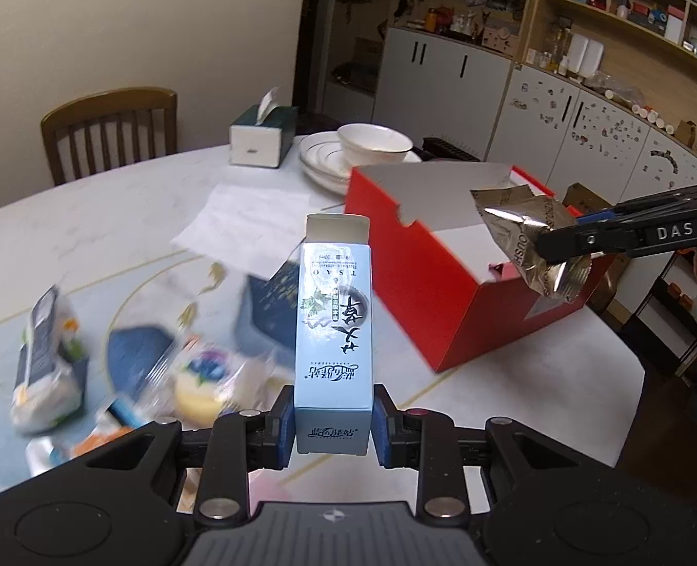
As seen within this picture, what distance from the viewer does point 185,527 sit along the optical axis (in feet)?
0.168

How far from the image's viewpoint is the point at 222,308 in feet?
1.199

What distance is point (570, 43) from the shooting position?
5.319ft

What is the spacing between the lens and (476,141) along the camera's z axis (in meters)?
2.103

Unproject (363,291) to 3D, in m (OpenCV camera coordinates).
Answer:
(0.006, 0.003, 0.147)

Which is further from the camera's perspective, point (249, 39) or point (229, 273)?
point (249, 39)

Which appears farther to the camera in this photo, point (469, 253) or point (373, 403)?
point (469, 253)

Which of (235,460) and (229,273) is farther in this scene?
(229,273)

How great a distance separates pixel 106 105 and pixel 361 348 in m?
1.213

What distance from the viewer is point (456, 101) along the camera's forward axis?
2108mm

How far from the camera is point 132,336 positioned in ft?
1.043

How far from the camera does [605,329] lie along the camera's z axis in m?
0.438

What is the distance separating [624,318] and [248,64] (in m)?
2.113

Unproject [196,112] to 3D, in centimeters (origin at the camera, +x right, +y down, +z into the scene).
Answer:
(-52.5, -60.6, 117.8)

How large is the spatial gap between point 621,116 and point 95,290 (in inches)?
81.23

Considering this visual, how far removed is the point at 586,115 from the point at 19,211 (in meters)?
2.161

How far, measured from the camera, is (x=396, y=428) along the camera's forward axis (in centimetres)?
10.6

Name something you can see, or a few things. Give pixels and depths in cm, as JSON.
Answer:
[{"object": "red box", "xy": [465, 321], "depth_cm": 30.2}, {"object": "marble table", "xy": [81, 228], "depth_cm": 42.9}, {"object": "tall light-blue carton", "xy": [335, 331], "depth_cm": 14.1}, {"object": "packet", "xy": [527, 234], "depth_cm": 21.5}, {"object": "bowl", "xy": [363, 152], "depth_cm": 52.0}]
